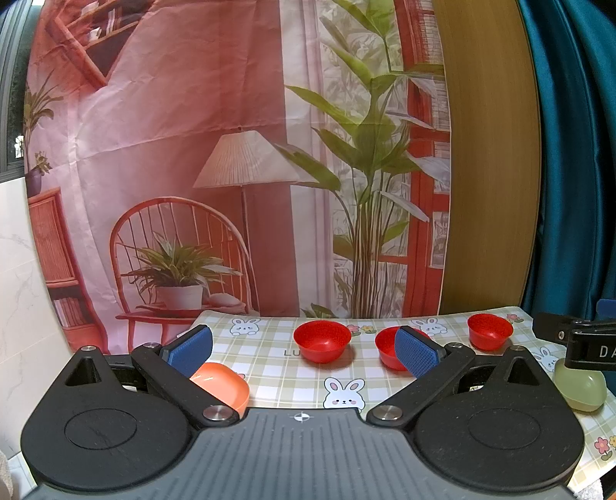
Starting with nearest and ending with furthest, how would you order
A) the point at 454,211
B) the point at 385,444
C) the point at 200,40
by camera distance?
the point at 385,444 < the point at 200,40 < the point at 454,211

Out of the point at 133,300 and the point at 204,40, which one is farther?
the point at 133,300

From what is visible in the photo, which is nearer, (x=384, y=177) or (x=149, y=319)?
(x=384, y=177)

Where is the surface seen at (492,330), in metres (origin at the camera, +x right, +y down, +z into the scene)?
(0.429, 0.166, 0.544)

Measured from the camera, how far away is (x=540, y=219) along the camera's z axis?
0.586 m

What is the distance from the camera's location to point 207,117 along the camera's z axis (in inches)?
21.75

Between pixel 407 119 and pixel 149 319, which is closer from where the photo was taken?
pixel 407 119

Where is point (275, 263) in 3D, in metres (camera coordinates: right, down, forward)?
(-0.069, 0.012, 0.707)

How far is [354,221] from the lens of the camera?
2.125 feet

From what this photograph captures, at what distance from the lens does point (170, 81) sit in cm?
50.9

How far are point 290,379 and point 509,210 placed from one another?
25.80 inches

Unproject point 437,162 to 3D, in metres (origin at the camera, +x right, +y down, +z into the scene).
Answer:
(0.297, -0.214, 0.573)

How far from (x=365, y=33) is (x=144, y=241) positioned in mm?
722

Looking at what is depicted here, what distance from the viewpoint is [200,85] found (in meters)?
0.520

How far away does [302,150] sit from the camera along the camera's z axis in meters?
0.587

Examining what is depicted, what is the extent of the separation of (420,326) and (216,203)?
565 mm

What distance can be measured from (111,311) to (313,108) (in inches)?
31.15

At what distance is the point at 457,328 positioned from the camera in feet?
2.053

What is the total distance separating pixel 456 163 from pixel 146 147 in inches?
28.19

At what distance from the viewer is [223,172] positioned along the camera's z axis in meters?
0.604

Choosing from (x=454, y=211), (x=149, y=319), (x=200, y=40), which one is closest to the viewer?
(x=200, y=40)

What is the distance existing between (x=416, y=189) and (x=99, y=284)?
88.4 centimetres

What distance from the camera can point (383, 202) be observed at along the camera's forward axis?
0.624 metres
